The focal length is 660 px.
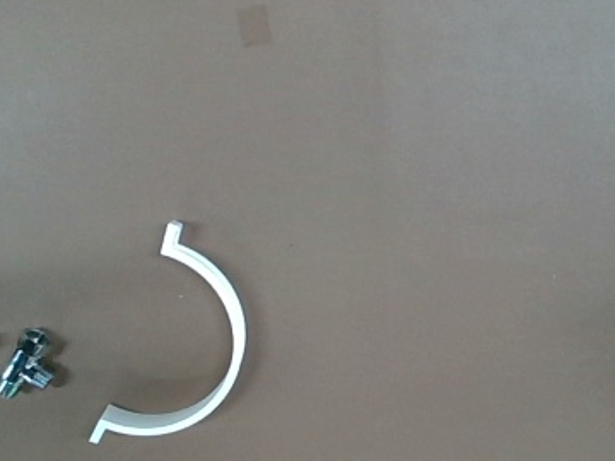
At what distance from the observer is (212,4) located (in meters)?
0.515

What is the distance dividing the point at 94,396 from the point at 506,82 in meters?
0.424

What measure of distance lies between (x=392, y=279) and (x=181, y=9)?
271mm

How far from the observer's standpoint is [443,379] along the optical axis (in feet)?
1.813

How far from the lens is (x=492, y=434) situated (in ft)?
1.832

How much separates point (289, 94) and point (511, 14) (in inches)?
7.26

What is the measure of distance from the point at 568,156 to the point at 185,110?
308 mm

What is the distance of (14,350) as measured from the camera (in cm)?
54.8

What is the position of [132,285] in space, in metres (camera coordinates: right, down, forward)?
(-0.144, 0.046, 0.544)

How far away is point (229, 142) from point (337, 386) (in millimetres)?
220

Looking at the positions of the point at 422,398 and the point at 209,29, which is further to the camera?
the point at 422,398

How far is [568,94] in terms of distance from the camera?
1.715 ft

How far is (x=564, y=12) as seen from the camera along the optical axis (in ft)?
1.689

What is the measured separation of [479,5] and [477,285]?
222 mm

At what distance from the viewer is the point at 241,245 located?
53.9 cm

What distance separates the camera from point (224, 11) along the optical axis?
0.516m

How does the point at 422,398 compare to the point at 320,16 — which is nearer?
the point at 320,16

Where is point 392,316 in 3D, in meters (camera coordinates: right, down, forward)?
(0.070, 0.071, 0.546)

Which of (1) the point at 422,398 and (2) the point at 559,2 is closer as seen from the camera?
(2) the point at 559,2

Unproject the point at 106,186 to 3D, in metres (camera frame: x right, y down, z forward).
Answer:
(-0.161, -0.035, 0.534)

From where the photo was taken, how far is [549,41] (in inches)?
20.38
